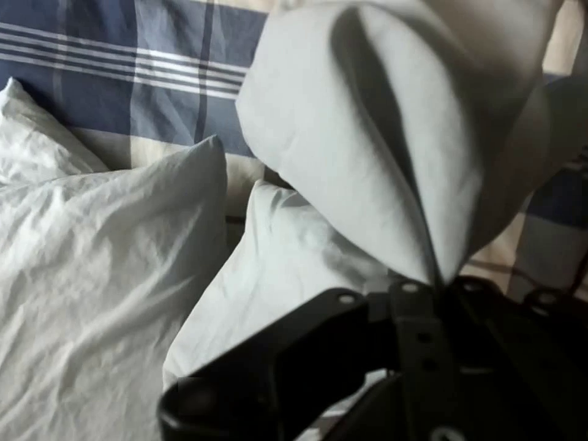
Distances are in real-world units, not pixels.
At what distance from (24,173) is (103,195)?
156mm

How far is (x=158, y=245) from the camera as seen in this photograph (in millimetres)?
418

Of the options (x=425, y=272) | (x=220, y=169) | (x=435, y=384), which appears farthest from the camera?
(x=220, y=169)

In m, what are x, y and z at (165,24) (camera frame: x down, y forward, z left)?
(-0.214, 0.503, 0.138)

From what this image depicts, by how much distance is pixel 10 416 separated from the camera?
1.312 feet

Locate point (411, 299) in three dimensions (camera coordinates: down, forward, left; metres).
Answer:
(0.021, 0.119, -0.032)

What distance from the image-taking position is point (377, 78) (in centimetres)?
14.5

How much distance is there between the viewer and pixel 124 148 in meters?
0.53

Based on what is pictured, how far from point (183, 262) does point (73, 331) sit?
108 millimetres

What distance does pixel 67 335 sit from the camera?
0.41m

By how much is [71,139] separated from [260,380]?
1.664 ft

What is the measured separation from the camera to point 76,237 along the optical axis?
1.313 ft

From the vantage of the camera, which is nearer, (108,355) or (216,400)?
(216,400)

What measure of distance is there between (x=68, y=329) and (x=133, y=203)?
12.2cm

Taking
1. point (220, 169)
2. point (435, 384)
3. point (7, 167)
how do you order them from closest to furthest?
point (435, 384), point (220, 169), point (7, 167)

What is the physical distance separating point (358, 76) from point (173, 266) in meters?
0.32

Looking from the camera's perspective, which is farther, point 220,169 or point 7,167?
point 7,167

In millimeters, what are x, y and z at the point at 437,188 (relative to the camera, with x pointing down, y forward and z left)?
(-10, 137, -45)

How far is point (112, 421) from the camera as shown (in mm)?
409

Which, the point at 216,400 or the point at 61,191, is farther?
the point at 61,191

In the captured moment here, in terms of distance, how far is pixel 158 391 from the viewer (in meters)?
0.42

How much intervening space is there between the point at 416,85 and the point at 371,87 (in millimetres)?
15

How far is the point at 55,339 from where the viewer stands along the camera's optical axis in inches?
15.96
